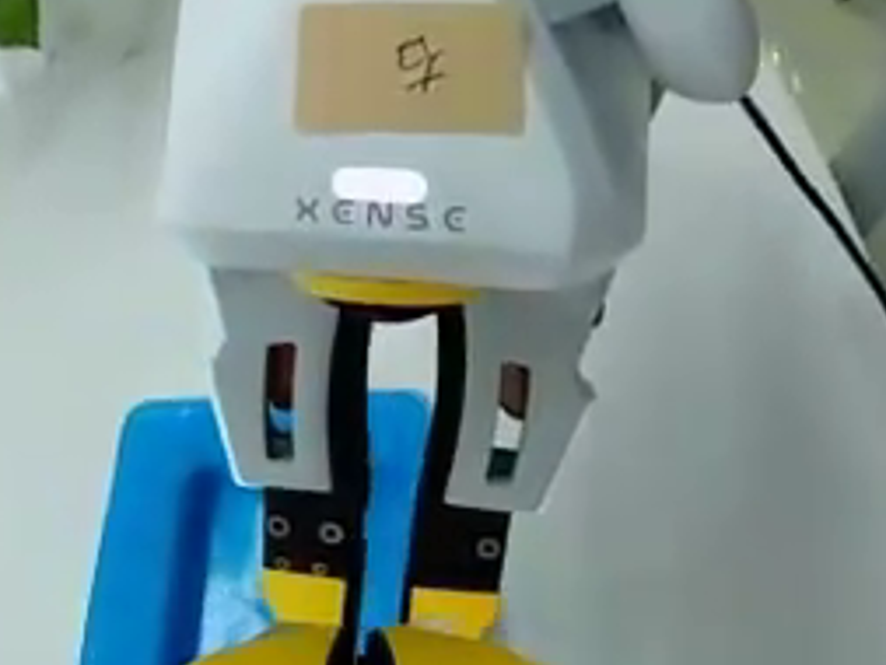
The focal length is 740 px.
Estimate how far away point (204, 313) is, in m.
0.384
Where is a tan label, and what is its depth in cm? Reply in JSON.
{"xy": [390, 64], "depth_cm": 7.9}
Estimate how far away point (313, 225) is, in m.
0.082
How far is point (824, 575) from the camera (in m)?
0.240
